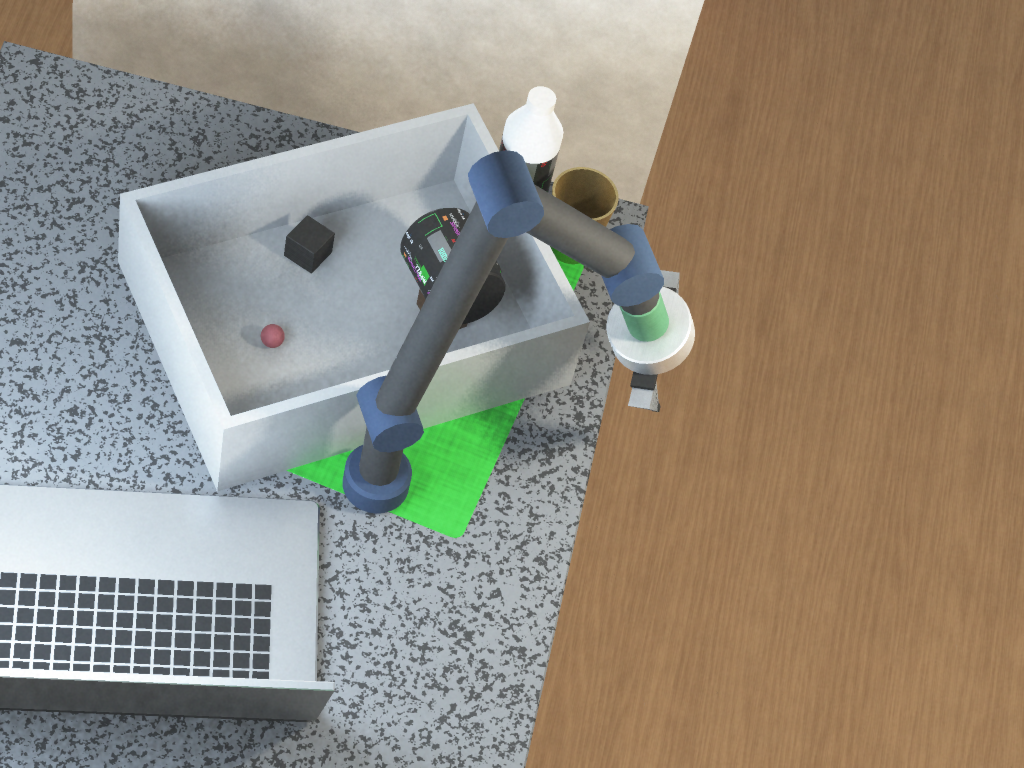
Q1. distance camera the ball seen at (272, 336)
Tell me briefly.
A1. Close to 263cm.

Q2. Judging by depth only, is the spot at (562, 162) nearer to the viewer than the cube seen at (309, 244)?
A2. no

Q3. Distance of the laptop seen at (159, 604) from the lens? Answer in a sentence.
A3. The depth is 246cm.

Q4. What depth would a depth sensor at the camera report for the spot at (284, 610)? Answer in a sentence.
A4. I'd say 248cm.

